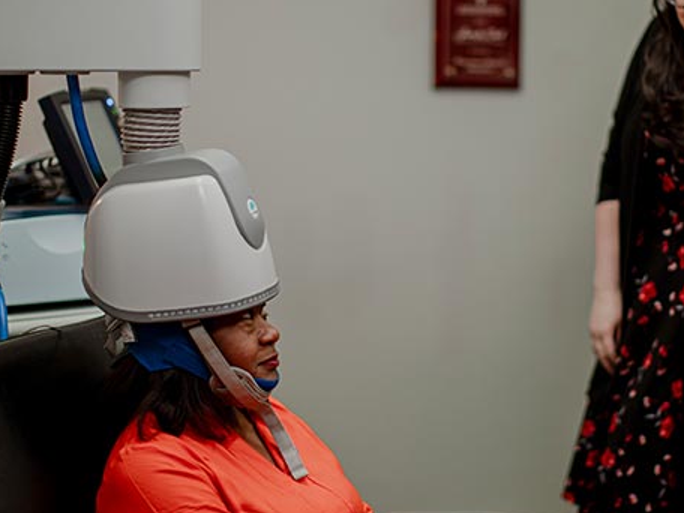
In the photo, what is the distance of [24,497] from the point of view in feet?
4.62

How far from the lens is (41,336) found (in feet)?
5.22

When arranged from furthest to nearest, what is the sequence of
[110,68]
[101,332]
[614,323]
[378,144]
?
[378,144]
[614,323]
[101,332]
[110,68]

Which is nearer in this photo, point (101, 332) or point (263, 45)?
point (101, 332)

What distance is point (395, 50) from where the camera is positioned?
9.04 ft

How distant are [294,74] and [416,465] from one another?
96cm

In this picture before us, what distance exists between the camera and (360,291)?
2808mm

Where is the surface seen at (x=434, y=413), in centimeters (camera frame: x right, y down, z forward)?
(22, 37, 287)

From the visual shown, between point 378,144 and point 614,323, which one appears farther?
point 378,144

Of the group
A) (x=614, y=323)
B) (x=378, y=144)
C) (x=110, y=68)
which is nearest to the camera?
(x=110, y=68)

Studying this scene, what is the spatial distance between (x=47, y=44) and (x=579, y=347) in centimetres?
184

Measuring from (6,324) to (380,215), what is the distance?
1133mm

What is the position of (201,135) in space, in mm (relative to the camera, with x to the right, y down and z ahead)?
(-308, -267, 2707)

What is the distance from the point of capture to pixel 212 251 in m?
1.37

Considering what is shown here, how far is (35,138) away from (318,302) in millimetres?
713

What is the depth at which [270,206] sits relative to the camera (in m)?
2.75

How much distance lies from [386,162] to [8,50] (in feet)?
4.93

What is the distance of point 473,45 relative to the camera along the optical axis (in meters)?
2.76

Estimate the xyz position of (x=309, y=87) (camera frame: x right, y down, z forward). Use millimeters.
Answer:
(-72, -380, 2743)

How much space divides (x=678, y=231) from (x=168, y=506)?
4.08 feet

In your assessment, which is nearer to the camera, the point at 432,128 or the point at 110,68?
the point at 110,68

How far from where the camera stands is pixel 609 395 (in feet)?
7.70

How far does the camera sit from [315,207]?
2.77m
